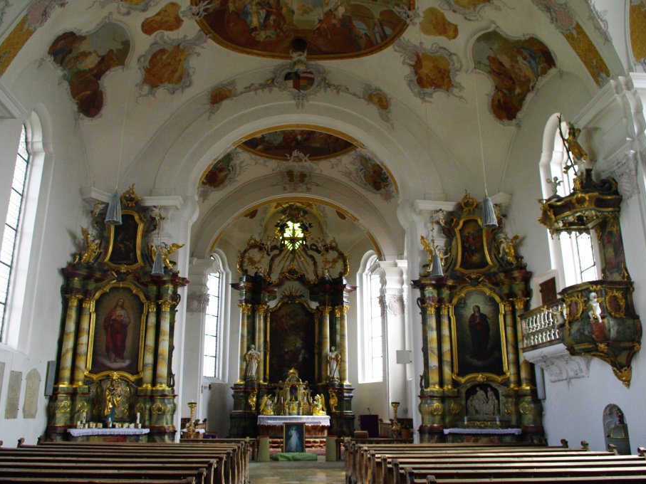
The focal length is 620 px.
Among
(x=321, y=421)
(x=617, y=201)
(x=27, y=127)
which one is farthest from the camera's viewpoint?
(x=321, y=421)

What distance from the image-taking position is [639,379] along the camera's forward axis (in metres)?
9.67

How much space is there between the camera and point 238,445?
10706 millimetres

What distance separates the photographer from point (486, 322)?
1446 centimetres

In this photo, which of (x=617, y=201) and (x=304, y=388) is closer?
(x=617, y=201)

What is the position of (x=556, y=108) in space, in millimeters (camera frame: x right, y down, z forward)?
(4814, -2754, 12870)

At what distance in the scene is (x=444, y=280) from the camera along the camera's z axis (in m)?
14.6

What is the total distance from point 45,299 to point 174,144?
509 cm

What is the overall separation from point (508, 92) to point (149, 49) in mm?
8213

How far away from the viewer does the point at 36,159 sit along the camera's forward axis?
12.7m

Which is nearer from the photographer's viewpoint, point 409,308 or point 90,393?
point 90,393

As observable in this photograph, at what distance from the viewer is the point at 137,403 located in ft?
44.7

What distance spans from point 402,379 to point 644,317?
10871 mm

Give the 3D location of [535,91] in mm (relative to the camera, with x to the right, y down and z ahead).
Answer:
(4655, -3295, 13640)

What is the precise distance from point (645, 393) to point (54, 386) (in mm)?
11101

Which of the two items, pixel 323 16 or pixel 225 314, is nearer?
pixel 323 16

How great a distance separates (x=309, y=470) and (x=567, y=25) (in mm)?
10889

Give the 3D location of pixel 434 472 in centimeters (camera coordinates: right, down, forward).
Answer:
(109, 226, 609)

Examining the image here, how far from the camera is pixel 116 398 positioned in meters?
13.4

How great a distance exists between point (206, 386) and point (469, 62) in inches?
550

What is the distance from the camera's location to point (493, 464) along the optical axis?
6799 millimetres

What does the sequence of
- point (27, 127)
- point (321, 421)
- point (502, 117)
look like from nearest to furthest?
point (27, 127)
point (502, 117)
point (321, 421)

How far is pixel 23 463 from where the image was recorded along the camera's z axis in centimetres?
630
